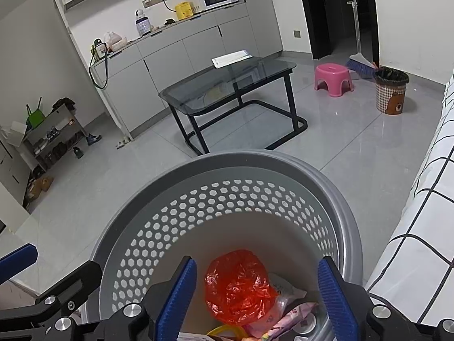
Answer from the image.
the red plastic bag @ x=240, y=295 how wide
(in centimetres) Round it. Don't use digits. nine centimetres
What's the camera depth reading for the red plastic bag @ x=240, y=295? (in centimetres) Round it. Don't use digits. thirty-two centimetres
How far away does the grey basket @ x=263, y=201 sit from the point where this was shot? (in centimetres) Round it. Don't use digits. thirty centimetres
